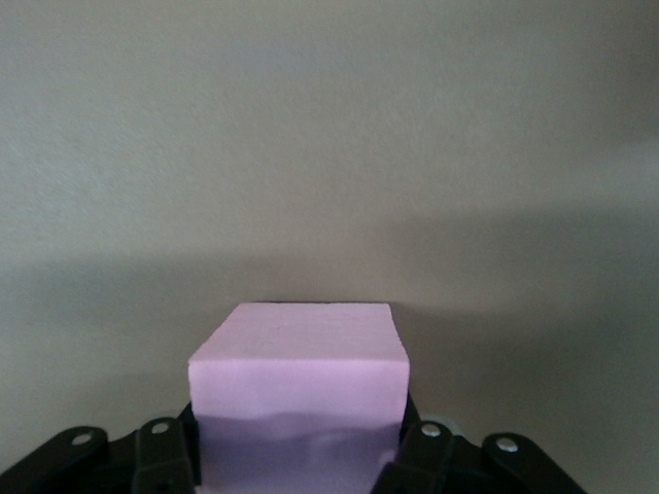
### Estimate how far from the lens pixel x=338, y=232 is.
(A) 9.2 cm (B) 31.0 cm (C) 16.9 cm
(C) 16.9 cm

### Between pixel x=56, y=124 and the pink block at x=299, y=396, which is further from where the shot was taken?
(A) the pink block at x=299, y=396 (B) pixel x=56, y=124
(B) pixel x=56, y=124

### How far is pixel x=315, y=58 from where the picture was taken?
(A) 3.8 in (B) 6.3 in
(B) 6.3 in

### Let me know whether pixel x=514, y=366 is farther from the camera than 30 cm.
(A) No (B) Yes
(A) No

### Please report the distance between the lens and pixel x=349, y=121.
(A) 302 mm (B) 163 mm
(B) 163 mm

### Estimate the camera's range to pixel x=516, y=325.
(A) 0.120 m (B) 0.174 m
(B) 0.174 m

